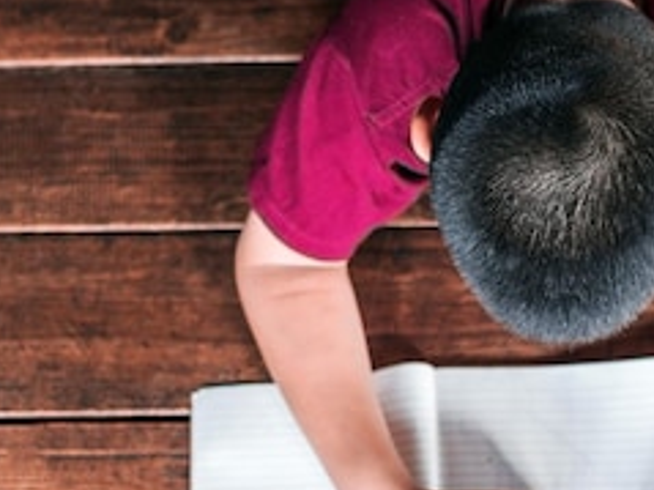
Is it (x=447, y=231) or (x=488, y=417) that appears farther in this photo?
(x=488, y=417)

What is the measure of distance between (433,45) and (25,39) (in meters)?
0.43

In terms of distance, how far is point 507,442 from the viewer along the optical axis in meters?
0.87

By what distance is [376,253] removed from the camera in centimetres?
94

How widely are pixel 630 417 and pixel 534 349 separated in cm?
8

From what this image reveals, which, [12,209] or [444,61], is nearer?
[444,61]

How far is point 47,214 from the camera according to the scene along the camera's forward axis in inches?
38.8

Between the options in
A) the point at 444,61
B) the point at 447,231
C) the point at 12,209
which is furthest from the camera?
the point at 12,209

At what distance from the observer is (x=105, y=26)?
3.34 feet

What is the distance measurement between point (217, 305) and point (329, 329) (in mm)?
125

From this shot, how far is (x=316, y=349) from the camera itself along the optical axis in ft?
2.77

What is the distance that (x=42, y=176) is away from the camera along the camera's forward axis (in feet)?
3.26

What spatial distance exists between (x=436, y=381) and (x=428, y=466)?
0.19 ft

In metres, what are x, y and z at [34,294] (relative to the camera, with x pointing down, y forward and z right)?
(0.03, 0.97, -0.20)

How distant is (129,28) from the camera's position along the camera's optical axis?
101 cm

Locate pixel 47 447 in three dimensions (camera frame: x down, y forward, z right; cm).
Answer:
(14, 94, -19)

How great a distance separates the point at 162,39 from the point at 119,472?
0.31 meters

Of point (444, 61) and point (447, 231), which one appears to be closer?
point (447, 231)

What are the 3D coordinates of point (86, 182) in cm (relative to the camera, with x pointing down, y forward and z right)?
(-4, 99, -17)

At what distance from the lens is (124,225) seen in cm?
97

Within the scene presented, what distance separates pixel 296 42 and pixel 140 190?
154mm

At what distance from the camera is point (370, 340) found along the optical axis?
0.92 metres

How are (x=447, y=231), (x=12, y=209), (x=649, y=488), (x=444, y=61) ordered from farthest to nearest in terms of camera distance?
(x=12, y=209)
(x=649, y=488)
(x=444, y=61)
(x=447, y=231)
